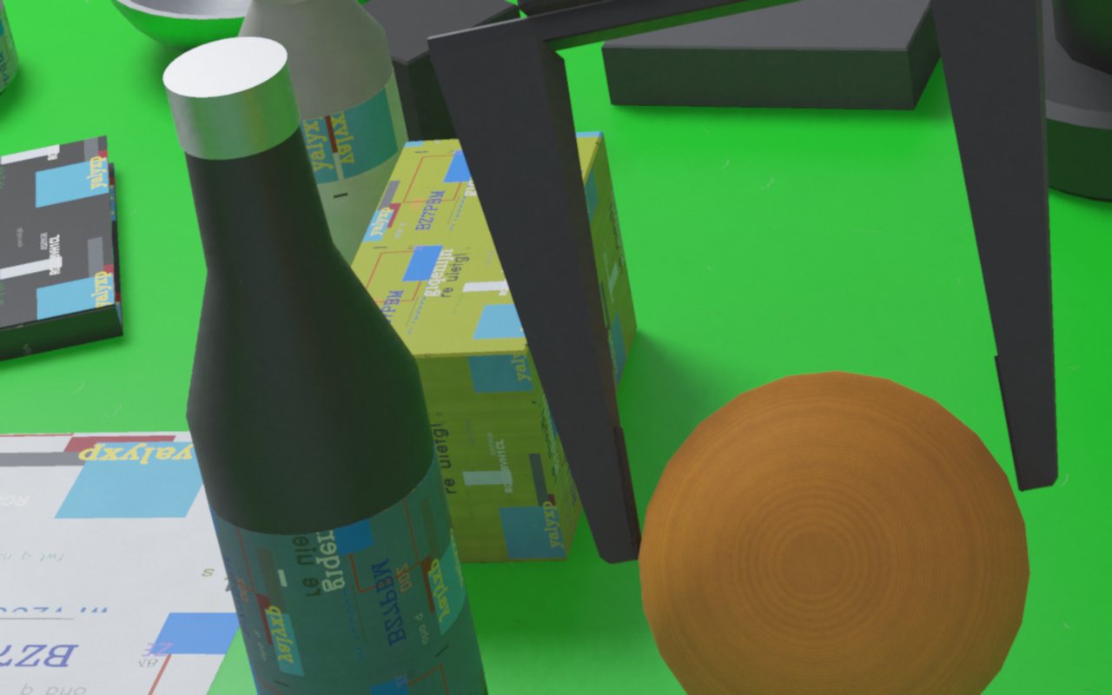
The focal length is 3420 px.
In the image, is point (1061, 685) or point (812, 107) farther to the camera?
point (812, 107)

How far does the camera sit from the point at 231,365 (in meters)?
0.84

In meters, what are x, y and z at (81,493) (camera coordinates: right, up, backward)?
(-0.153, -0.047, -1.102)

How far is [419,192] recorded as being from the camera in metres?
1.08

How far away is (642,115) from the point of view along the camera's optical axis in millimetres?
1260

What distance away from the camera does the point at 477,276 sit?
3.371 feet

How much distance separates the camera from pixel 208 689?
3.278ft

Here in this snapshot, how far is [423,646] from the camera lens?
0.88 m

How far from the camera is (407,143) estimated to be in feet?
3.63

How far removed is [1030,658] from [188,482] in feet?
0.96

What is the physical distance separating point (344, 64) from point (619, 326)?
0.13m

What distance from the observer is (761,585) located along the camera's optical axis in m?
0.64

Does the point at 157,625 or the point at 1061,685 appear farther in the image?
the point at 157,625

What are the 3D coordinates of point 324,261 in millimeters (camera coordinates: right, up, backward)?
(-57, 21, -837)

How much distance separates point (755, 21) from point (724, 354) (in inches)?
7.45

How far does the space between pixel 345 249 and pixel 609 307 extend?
0.379 ft

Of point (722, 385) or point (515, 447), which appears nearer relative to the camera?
point (515, 447)

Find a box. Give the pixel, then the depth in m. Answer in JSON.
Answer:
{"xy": [783, 58], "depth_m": 1.235}
